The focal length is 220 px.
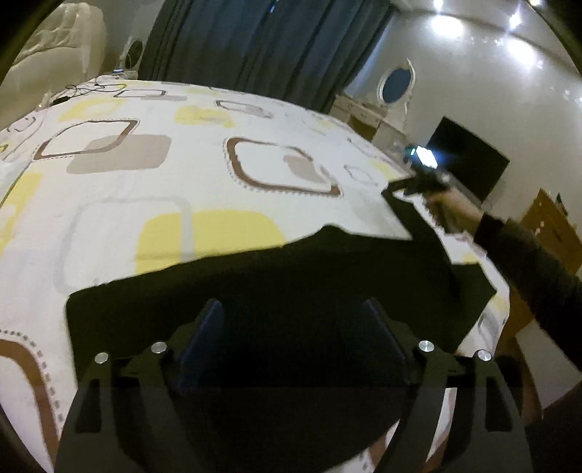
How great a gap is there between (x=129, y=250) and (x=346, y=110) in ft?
10.108

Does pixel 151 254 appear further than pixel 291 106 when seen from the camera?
No

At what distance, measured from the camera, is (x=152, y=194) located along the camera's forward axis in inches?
9.99

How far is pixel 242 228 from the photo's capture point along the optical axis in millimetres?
275

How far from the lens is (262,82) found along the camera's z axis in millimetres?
2331

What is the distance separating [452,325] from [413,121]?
269.9 cm

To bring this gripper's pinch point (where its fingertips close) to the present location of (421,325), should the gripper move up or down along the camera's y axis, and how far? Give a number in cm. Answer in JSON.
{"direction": "down", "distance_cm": 7.7}

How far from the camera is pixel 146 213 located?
0.746 feet

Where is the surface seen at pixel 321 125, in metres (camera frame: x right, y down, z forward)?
(0.157, -0.644, 1.097)

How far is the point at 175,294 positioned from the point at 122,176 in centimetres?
23.6

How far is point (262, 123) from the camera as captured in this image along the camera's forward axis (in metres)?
0.693

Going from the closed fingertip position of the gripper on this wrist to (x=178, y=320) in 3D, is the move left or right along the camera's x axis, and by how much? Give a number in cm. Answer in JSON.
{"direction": "left", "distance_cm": 8.5}

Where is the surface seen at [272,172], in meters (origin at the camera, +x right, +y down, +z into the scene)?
(-0.039, -0.139, 0.424)

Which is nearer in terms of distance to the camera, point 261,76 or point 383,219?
point 383,219

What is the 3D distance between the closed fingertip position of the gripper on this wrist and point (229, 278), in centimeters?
7.8

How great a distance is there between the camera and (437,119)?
1.825 metres

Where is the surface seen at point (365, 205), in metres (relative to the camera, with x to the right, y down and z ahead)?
(0.167, -0.086, 0.488)

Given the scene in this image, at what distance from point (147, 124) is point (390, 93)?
307.1 cm

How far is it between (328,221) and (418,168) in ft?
0.771

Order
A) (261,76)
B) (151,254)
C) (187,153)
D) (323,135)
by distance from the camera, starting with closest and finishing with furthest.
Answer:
1. (151,254)
2. (187,153)
3. (323,135)
4. (261,76)

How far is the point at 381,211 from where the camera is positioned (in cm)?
49.8

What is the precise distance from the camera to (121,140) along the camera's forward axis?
1.045 feet

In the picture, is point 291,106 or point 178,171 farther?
point 291,106

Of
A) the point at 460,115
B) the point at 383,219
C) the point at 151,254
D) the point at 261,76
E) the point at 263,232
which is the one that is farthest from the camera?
the point at 261,76

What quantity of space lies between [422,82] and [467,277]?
275.7cm

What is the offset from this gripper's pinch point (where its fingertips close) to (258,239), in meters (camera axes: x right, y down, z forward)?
(-0.042, -0.039, 0.141)

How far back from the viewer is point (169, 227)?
228mm
